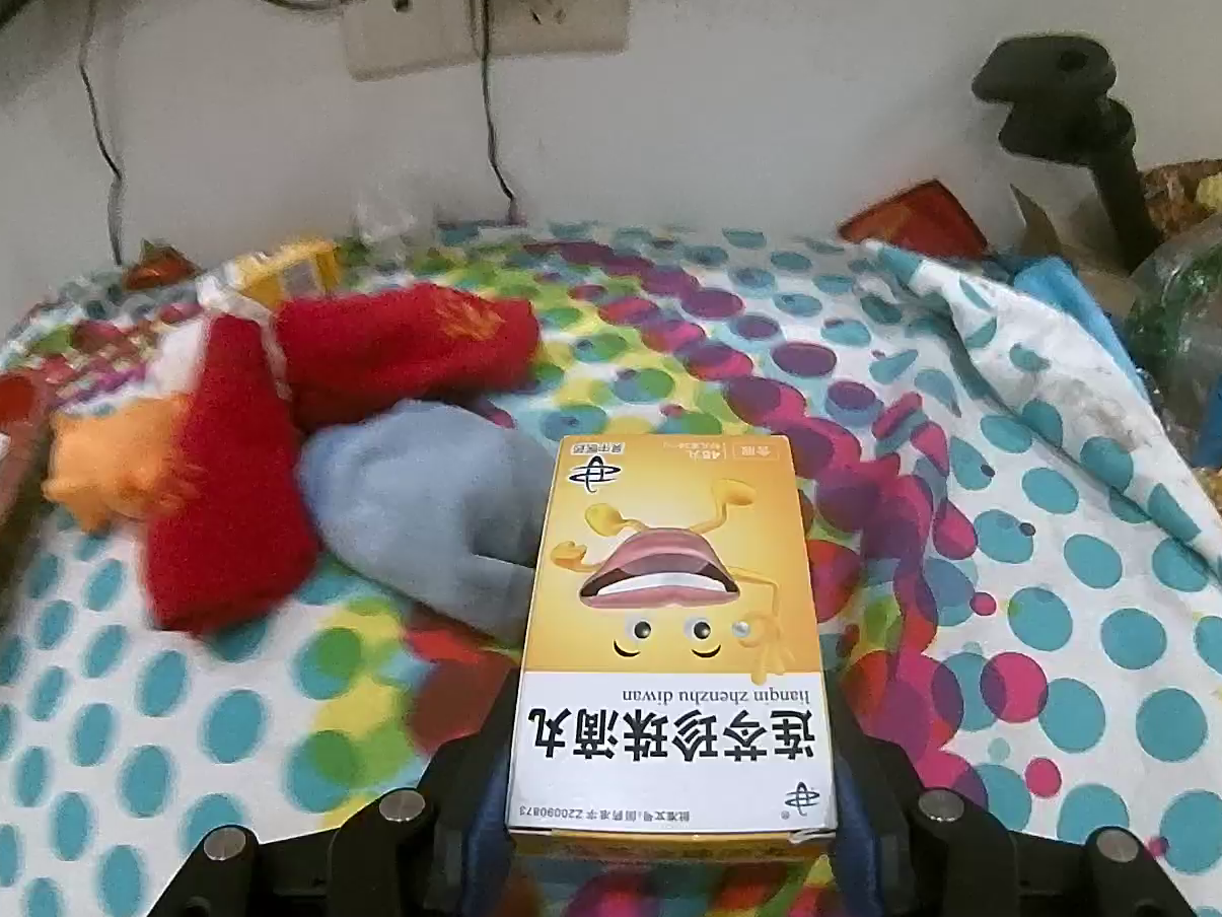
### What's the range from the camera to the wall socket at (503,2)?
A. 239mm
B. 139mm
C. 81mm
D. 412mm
A

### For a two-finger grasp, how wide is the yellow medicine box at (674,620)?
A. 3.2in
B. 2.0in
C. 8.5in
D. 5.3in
B

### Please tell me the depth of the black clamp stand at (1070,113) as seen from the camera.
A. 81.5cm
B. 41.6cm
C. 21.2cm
C

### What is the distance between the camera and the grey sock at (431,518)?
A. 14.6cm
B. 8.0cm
A

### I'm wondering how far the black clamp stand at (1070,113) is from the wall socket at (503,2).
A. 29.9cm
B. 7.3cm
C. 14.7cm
A

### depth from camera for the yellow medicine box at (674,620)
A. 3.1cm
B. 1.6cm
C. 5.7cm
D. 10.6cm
D

